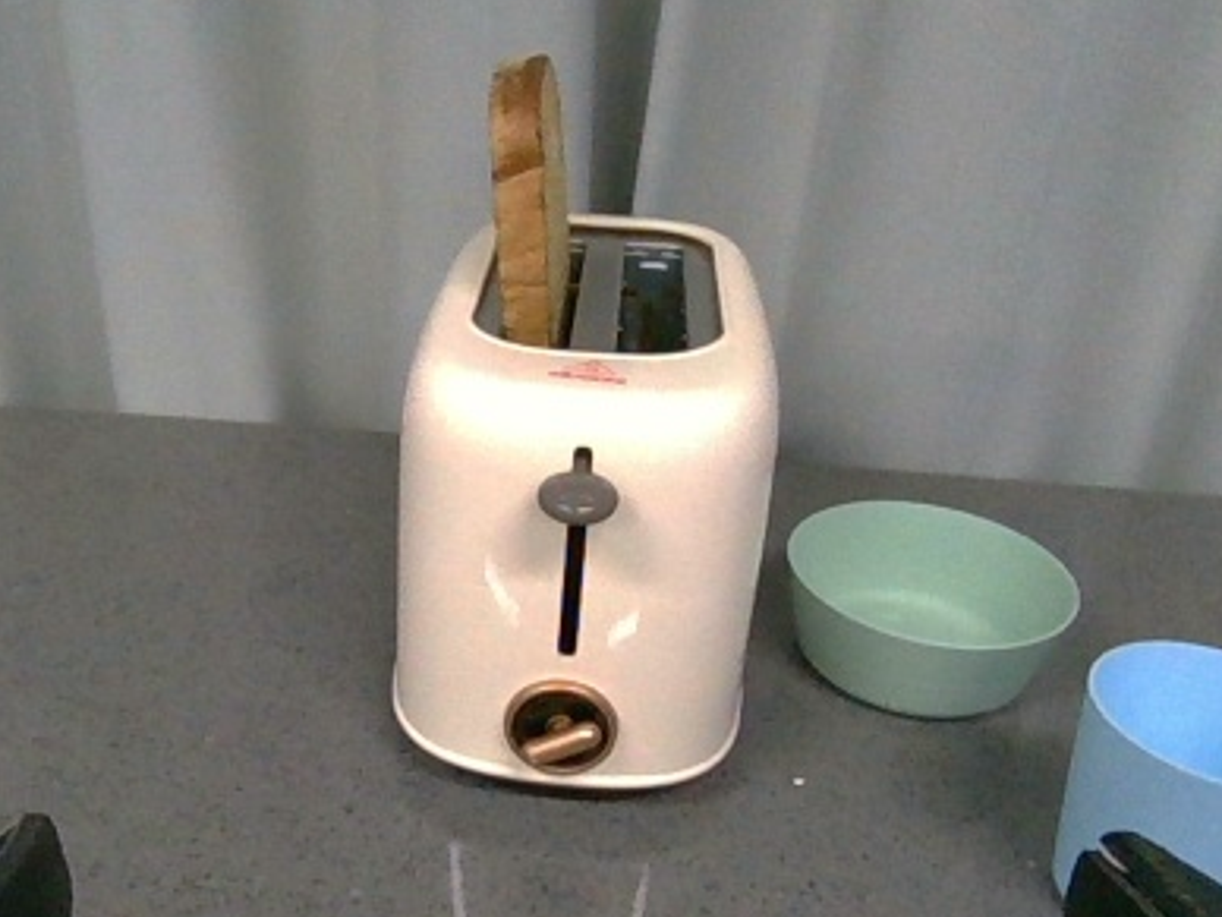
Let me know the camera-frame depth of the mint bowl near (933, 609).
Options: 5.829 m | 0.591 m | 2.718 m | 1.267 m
0.591 m
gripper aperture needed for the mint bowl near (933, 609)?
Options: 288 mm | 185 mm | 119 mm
119 mm
